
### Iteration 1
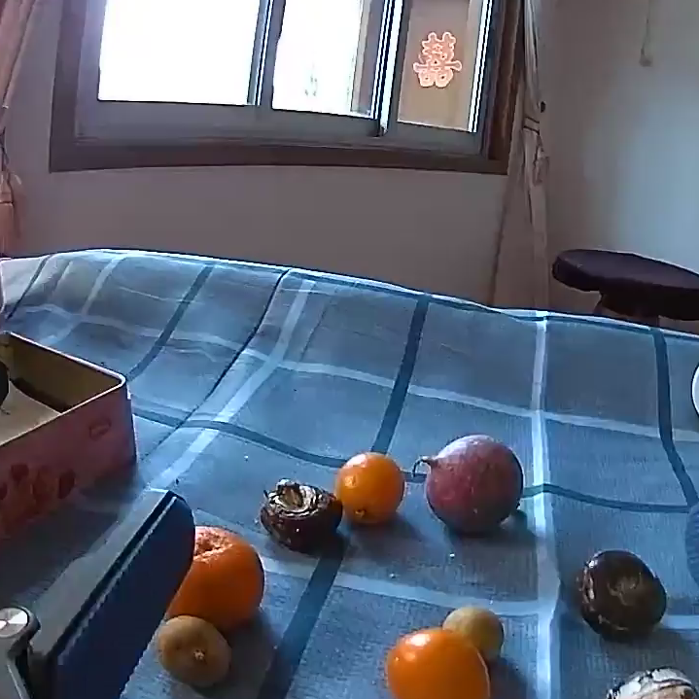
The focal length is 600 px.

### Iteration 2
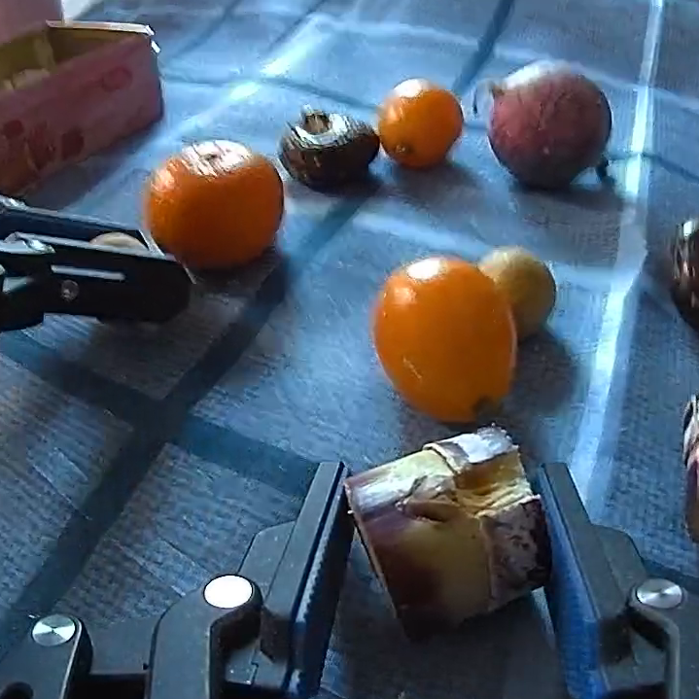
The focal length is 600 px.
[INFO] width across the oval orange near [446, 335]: 3.4 cm.
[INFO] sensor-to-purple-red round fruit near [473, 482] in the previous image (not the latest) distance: 28.7 cm.
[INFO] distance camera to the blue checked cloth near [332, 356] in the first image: 46.4 cm.
